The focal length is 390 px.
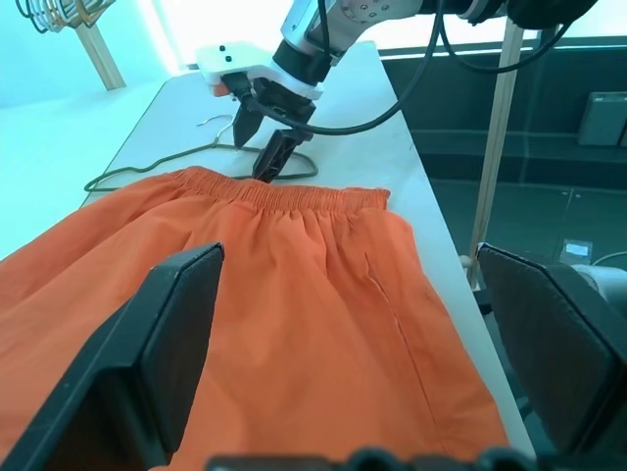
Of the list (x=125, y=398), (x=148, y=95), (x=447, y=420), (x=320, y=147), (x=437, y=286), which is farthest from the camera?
(x=148, y=95)

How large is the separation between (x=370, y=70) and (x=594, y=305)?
0.58m

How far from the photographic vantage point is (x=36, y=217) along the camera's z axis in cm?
45.2

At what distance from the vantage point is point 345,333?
0.23 meters

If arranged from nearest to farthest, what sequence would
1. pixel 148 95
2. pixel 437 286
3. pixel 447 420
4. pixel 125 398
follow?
pixel 125 398, pixel 447 420, pixel 437 286, pixel 148 95

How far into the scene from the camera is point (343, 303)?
9.69 inches

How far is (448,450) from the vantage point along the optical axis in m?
0.19

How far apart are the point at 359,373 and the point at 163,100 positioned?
1.995ft

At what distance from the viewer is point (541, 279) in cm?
7.6

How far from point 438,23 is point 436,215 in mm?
163

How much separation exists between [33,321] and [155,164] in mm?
251

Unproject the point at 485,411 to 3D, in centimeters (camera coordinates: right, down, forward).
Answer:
(8.8, 9.1, 19.7)

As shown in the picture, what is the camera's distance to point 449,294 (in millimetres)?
272

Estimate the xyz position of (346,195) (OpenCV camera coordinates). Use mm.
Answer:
(27, -34, 338)

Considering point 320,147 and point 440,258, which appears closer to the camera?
point 440,258

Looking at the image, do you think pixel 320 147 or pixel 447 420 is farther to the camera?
pixel 320 147

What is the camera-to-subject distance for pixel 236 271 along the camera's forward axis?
301 millimetres

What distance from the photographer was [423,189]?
364 mm

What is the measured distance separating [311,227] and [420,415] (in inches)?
6.35

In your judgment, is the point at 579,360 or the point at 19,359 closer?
the point at 579,360

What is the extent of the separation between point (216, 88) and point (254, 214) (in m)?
0.12

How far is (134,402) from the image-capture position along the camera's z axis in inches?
2.45

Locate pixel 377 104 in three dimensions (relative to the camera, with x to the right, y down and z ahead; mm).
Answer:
(81, -168, 501)
